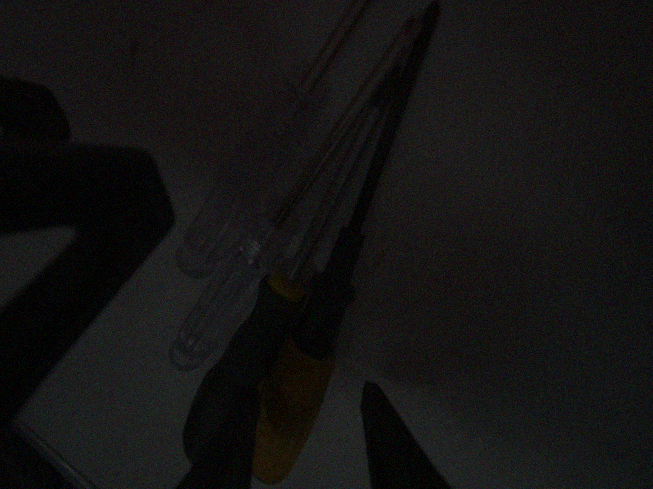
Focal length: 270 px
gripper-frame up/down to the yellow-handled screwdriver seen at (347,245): 0.046 m up
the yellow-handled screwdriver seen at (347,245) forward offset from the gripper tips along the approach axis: 0.020 m
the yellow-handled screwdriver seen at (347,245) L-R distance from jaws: 0.015 m to the right
